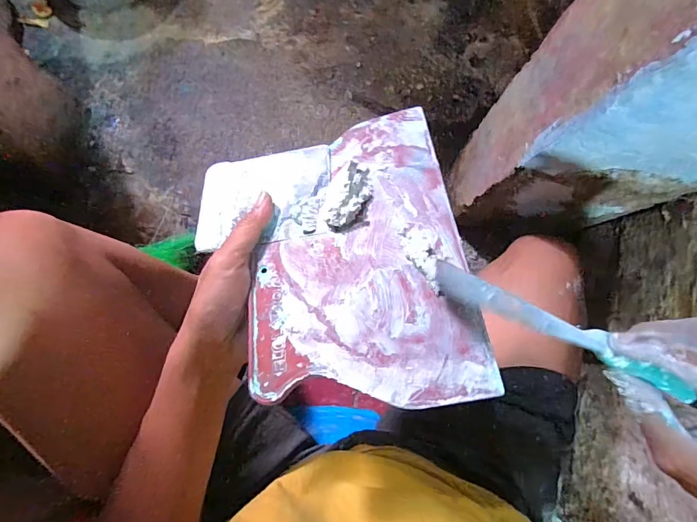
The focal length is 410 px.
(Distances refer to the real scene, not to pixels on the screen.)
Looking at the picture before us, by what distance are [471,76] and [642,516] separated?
0.75 metres

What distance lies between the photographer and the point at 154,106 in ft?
2.44

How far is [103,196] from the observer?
2.307 ft

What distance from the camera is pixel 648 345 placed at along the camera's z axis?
0.21 metres

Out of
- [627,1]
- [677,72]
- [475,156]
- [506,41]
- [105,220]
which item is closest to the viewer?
[677,72]

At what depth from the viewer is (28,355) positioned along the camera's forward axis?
10.44 inches

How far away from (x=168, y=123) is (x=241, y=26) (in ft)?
0.77

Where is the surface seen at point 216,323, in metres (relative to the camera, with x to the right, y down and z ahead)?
(-0.088, 0.042, 0.274)

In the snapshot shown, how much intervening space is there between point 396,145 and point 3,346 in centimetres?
28.7

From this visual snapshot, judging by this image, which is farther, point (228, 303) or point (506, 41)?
point (506, 41)

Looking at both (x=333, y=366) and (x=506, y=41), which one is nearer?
(x=333, y=366)

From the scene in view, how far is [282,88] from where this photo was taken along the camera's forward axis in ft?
2.50

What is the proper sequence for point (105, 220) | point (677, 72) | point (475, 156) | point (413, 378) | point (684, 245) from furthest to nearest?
point (105, 220) → point (475, 156) → point (684, 245) → point (677, 72) → point (413, 378)

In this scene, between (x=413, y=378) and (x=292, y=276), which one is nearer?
(x=413, y=378)

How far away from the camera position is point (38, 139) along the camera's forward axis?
0.62 meters

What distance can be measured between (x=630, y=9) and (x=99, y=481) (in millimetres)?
517

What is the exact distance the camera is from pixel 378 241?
0.896 ft

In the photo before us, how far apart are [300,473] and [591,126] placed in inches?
14.46

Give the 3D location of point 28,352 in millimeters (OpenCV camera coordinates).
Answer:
(-205, 59, 265)

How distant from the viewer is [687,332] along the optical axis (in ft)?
0.74

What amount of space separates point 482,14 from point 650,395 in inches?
32.93

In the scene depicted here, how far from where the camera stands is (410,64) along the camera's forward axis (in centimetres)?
80.9

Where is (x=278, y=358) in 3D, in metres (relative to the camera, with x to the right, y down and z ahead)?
(-0.044, 0.061, 0.256)
